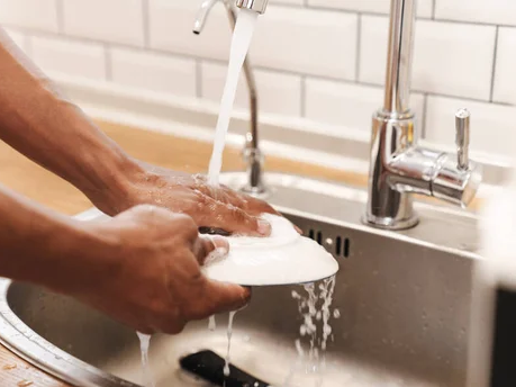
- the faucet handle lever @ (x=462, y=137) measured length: 0.06 m
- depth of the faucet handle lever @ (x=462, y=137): 1.40 m
